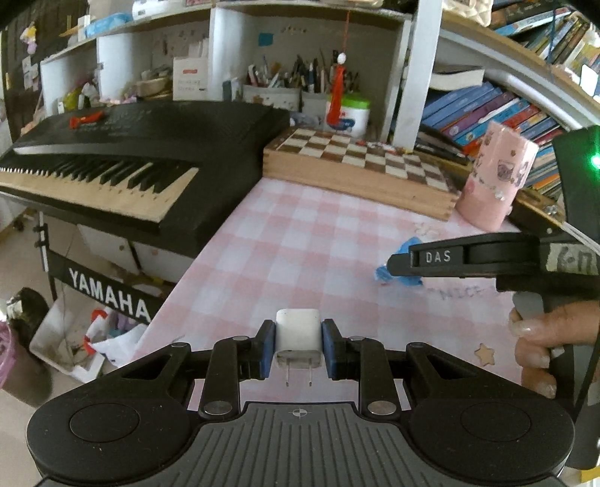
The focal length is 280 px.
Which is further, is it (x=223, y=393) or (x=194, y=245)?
(x=194, y=245)

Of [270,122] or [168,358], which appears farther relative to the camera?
[270,122]

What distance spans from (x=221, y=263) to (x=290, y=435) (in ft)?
0.758

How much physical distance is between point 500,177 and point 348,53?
1.660 feet

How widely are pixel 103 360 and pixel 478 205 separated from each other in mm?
1113

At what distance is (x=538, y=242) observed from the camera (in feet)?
0.329

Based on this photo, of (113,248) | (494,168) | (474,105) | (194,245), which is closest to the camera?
(194,245)

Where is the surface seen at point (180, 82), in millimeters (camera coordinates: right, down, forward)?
(-300, -438, 550)

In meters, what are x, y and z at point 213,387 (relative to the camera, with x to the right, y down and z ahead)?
(-0.024, 0.035, 0.068)

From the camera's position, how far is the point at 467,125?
461 millimetres

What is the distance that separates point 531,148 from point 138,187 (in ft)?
1.851

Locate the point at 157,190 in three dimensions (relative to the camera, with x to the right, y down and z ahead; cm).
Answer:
(-19.1, -9.0, 33.0)

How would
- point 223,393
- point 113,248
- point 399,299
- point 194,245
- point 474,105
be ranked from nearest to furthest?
point 223,393
point 399,299
point 194,245
point 474,105
point 113,248

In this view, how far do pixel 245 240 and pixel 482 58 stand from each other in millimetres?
686

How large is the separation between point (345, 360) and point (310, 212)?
0.879 feet

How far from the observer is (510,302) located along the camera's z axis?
265 mm

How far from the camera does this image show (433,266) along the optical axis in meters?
0.141

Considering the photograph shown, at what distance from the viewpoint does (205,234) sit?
0.302 m

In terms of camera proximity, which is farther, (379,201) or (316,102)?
(316,102)

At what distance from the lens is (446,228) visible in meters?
0.360

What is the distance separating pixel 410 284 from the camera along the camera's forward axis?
271 millimetres

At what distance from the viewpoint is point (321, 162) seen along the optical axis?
1.215 ft

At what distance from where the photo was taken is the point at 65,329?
796 millimetres
